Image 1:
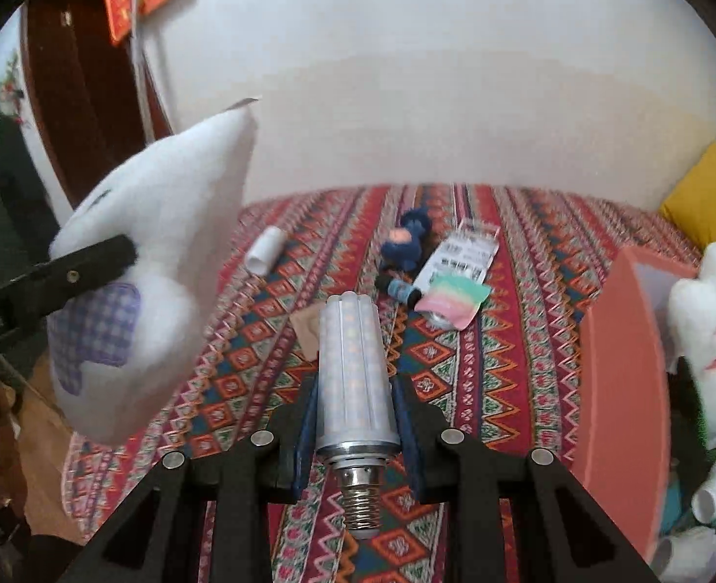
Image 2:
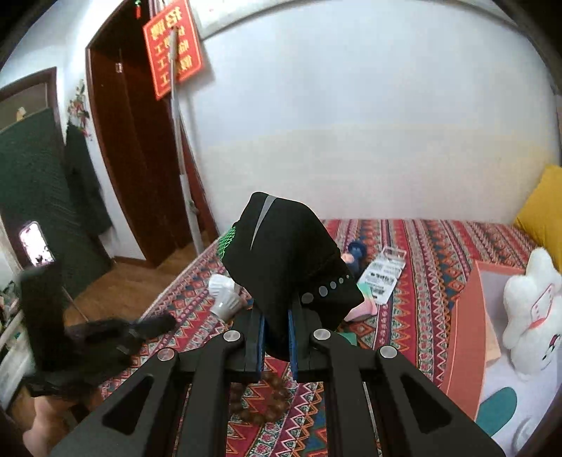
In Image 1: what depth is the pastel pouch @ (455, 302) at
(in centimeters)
34.8 centimetres.
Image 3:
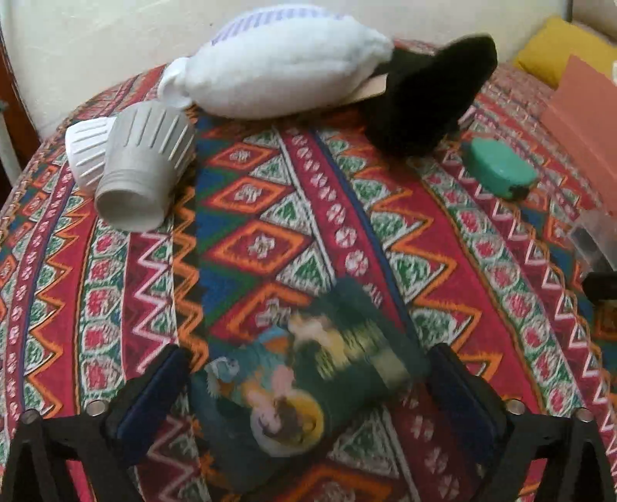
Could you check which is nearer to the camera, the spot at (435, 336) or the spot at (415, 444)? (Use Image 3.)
The spot at (415, 444).
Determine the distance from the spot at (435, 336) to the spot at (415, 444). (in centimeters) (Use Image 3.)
5.5 centimetres.
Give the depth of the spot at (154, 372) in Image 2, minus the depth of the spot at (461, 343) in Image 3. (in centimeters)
-4.7 centimetres.
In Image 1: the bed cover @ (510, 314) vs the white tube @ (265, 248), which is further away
The white tube.
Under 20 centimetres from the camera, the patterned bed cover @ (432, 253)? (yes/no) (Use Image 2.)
No.
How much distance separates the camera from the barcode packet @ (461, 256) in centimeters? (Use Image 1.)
40.5 centimetres.
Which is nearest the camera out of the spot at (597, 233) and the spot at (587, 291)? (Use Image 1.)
The spot at (587, 291).
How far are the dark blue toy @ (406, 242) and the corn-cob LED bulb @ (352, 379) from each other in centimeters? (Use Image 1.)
31.0 centimetres.
